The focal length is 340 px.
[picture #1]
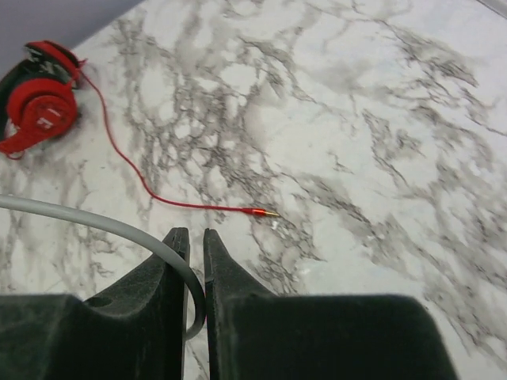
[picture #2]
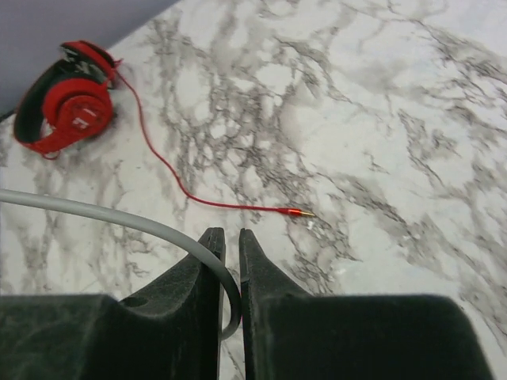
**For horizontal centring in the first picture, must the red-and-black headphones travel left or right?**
right

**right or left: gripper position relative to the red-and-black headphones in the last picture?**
right

